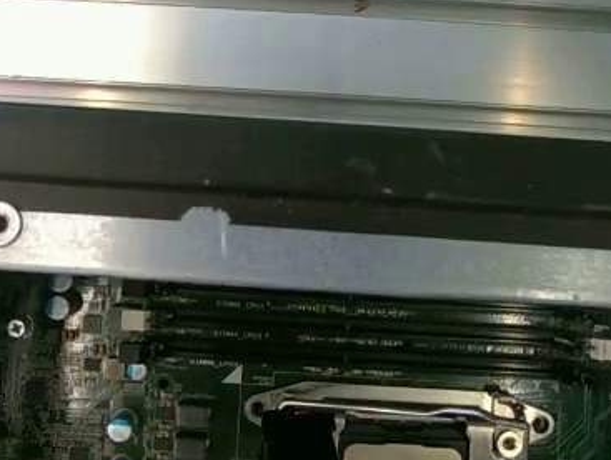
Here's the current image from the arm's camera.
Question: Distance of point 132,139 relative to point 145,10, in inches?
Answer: 7.5

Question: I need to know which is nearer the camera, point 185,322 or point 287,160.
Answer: point 287,160

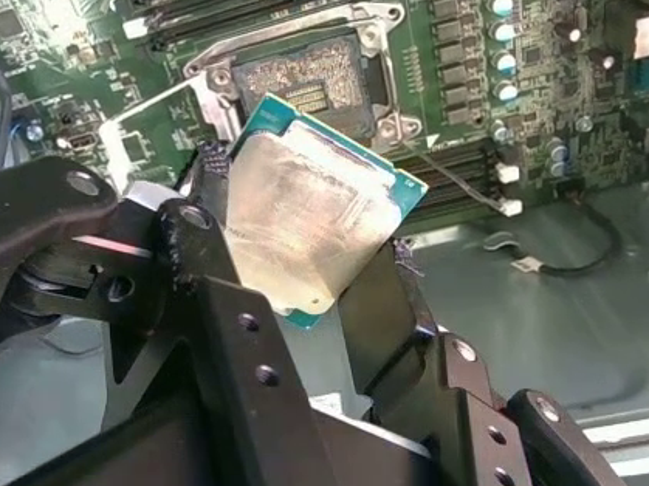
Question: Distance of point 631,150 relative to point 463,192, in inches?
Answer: 3.3

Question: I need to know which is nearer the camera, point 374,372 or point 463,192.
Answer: point 374,372

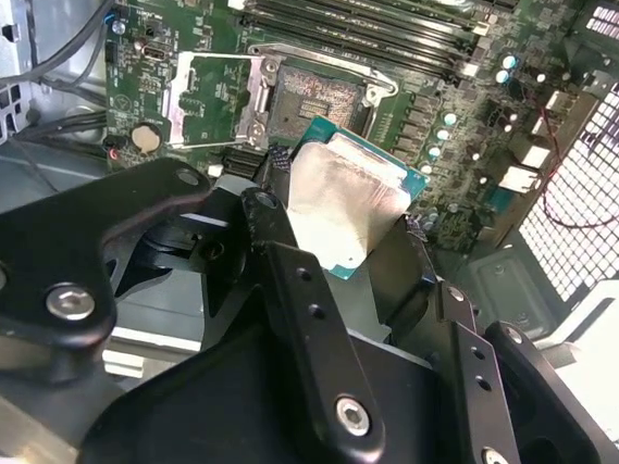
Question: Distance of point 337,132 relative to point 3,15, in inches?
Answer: 6.8

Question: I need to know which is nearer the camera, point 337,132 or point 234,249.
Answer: point 234,249

